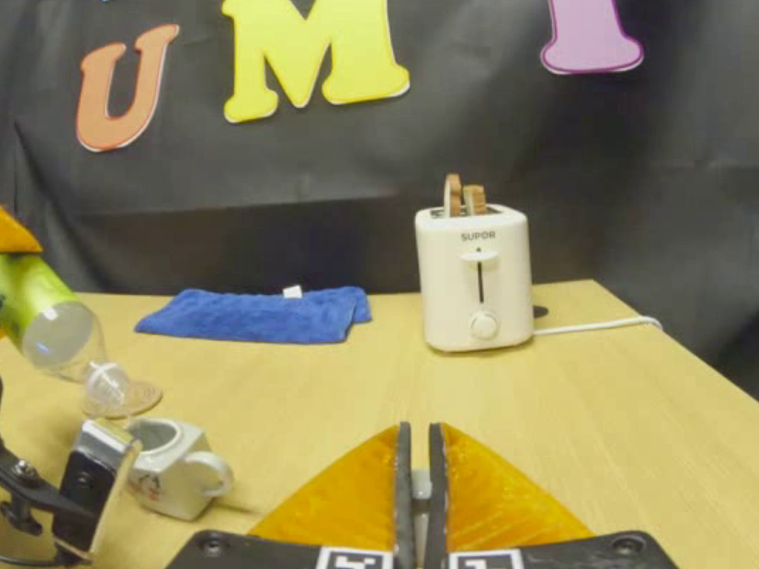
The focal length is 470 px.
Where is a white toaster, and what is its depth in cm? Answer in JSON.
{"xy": [475, 243], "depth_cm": 49.4}
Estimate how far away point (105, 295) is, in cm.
93.5
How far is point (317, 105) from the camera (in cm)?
76.5
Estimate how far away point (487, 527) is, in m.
0.09
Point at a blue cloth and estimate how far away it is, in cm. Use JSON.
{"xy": [205, 314], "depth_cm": 67.7}
